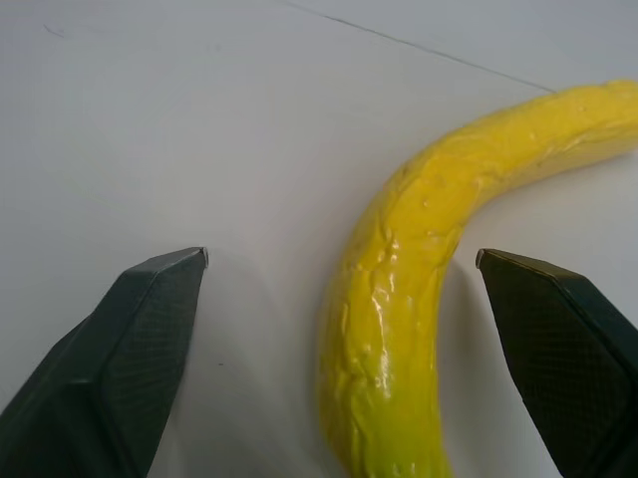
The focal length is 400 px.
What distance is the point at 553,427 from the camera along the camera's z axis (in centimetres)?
6.8

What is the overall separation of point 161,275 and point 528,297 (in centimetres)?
7.0

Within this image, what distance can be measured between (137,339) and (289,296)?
1.73 inches

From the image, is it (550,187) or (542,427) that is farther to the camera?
(550,187)

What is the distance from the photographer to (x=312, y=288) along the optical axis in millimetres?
101

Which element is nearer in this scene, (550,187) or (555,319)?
(555,319)

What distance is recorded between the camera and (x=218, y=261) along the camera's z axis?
0.102 m

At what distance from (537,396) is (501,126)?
2.43 inches

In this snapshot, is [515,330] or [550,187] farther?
[550,187]

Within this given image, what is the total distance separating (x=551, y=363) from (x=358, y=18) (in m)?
0.142

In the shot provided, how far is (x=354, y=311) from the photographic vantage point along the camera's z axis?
73 millimetres

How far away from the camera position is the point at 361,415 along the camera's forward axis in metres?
0.067

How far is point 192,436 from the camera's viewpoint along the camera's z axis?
3.31 inches

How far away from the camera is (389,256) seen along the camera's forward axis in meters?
0.078

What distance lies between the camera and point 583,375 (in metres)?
0.062

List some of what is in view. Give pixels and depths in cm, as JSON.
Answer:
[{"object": "banana", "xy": [419, 298], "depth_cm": 7.7}]

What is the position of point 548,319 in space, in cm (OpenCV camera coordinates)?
(4.3, 1.5, 7.0)

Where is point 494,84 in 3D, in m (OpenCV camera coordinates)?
(0.069, -0.058, 0.149)
